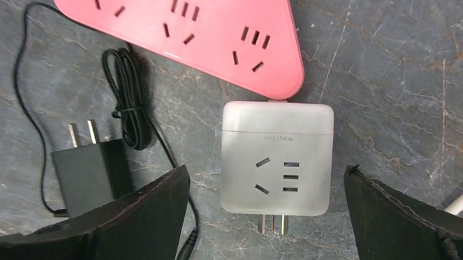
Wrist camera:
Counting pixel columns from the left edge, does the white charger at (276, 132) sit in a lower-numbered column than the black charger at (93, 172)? no
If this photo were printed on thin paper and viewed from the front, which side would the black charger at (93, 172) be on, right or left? left
